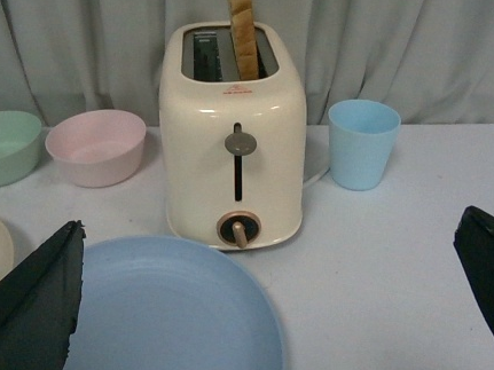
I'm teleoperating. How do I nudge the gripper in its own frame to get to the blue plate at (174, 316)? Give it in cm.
The fingertips will meet the blue plate at (174, 316) after a gripper-frame move of 4.1 centimeters to the left, 25.4 centimeters down and 16.5 centimeters forward.
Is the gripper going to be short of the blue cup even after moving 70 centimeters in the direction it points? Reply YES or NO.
NO
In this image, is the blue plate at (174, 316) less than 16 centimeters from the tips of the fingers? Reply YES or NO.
NO
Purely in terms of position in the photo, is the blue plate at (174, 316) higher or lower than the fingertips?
The blue plate at (174, 316) is lower in the photo.
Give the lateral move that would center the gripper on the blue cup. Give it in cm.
Lining my fingers up with the blue cup takes a sideways move of 13.3 centimeters to the right.
